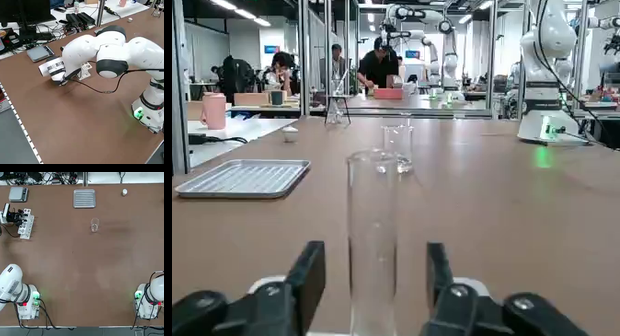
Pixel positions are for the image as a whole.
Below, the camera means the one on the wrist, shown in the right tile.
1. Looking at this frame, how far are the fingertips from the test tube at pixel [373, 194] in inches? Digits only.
1.6
